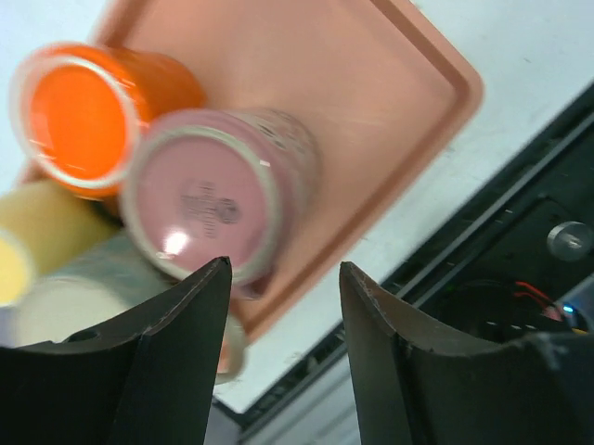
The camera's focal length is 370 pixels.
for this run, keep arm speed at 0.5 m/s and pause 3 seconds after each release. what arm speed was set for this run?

the arm speed is set to 0.5 m/s.

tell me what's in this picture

a black two-fingered gripper is over a few colorful mugs grouped at one end of a salmon tray on a white surface.

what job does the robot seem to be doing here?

it looks like it's handling mugs on or next to a tray.

Checking: how far is the salmon tray @ (390,83) from my camera right now? (Unit: mm)

247 mm.

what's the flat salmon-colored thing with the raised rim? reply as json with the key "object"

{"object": "tray"}

checking depth order, the pink mug @ (209,198) or the orange mug @ (83,116) nearer the camera?

The pink mug, by the look of it.

The yellow cup @ (37,236) — depth? (Unit: mm)

216 mm, roughly.

